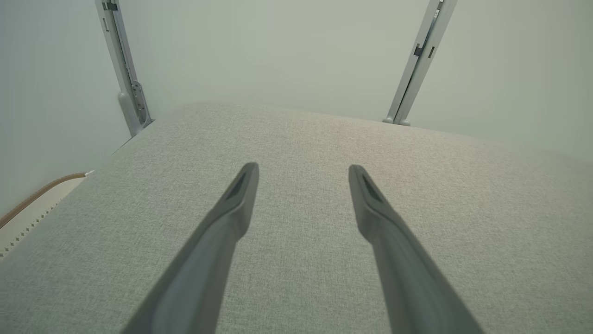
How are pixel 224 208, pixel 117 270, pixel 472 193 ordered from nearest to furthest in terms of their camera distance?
pixel 224 208, pixel 117 270, pixel 472 193

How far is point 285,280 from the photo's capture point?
0.693ft

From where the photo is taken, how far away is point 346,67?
776mm

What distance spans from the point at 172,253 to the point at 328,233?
0.163 meters

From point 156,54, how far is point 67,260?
813 millimetres

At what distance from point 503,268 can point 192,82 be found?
0.964 meters

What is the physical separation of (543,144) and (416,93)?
604 millimetres

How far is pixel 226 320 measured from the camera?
184 millimetres

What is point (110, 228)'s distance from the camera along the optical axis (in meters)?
0.232

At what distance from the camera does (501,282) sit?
0.748 ft

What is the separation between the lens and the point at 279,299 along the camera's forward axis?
200 mm

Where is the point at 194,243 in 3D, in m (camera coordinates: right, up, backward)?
(-0.030, -0.025, -0.067)

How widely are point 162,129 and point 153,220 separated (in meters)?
0.216

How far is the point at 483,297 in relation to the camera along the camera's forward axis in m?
0.217

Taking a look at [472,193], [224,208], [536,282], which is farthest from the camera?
[472,193]

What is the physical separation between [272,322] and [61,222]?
0.822 ft

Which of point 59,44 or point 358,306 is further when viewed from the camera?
point 59,44

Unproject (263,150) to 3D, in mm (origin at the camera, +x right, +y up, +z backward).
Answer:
(-52, 13, -357)

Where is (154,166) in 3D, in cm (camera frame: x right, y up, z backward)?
(-20.0, -1.1, -31.2)

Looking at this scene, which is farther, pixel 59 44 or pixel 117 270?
pixel 59 44

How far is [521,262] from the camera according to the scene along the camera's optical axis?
0.247 m

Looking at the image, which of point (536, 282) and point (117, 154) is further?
point (117, 154)

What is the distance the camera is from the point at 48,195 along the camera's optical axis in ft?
1.650
